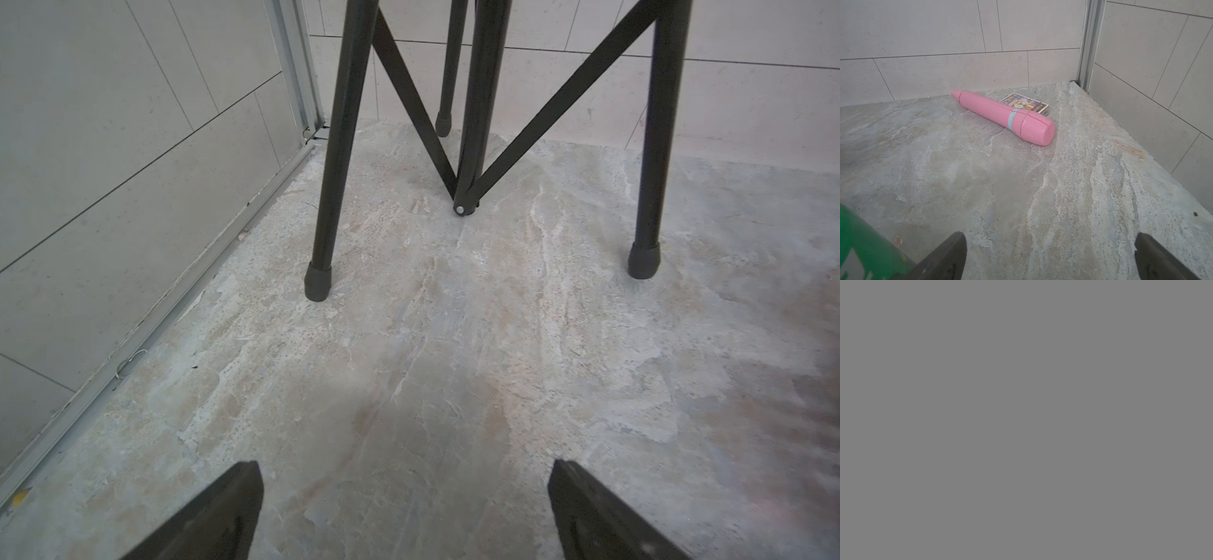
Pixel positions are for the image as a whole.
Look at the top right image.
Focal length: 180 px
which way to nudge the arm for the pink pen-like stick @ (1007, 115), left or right left
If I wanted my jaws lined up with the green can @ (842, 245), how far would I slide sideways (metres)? left by 0.098
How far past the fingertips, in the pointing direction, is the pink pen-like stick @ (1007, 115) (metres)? 0.206
